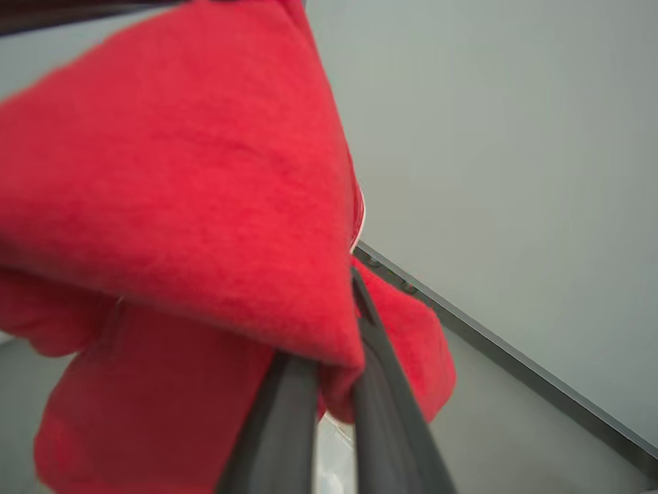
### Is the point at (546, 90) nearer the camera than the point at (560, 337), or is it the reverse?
the point at (546, 90)

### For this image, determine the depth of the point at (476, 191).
about 53.3 centimeters

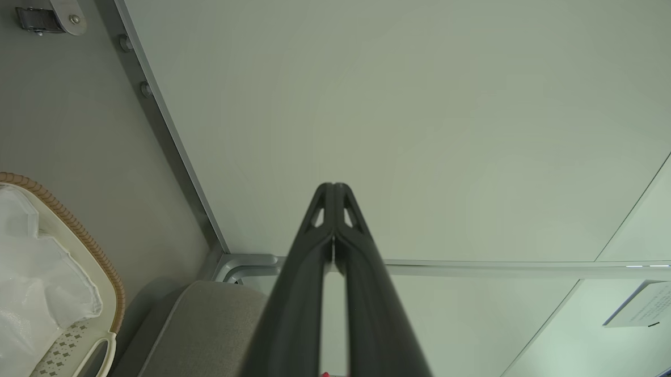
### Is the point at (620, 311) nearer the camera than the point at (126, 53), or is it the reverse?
the point at (126, 53)

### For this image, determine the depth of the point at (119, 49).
about 54.3 centimeters

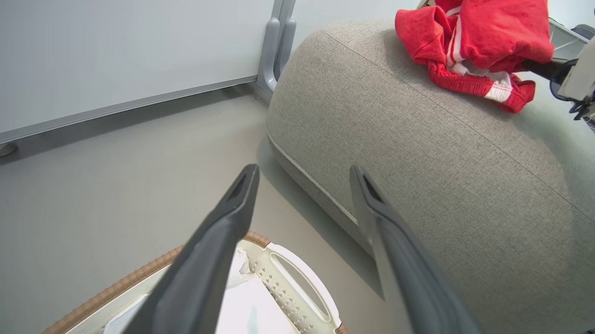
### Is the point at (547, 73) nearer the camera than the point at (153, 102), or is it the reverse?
the point at (547, 73)

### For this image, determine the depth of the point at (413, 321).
about 5.0 centimeters

